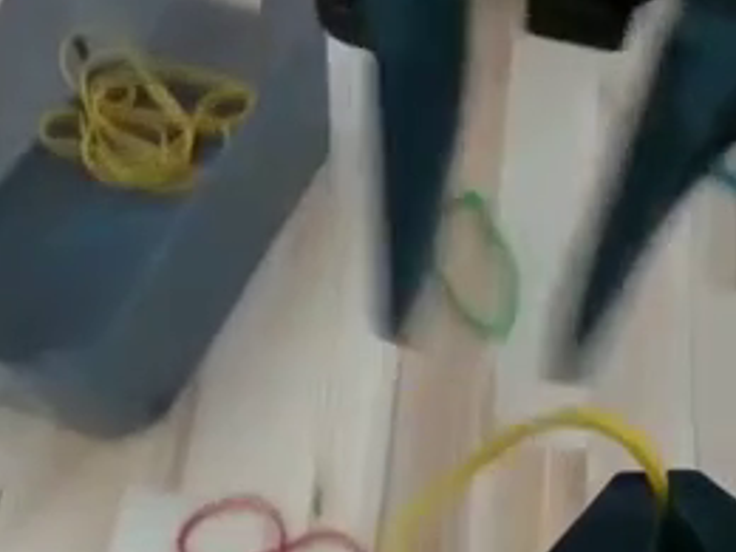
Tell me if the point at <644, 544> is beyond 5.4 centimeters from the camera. yes
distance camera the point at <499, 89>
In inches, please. 18.1 inches
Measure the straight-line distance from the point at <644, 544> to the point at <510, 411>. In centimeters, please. 29.3 centimeters
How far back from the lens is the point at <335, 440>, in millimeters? 371 millimeters
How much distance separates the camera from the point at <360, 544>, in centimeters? 34.7 centimeters
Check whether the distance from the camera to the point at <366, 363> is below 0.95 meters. yes
